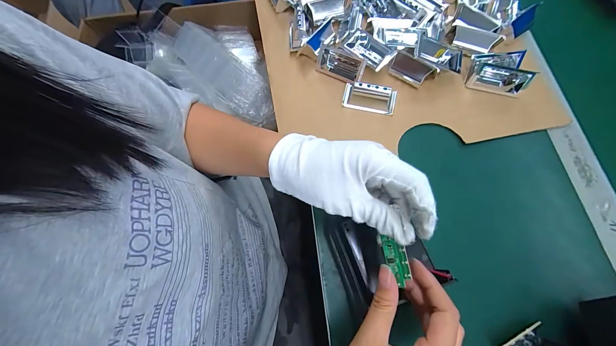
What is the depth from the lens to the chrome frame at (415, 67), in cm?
33.3
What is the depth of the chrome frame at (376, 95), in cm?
32.6
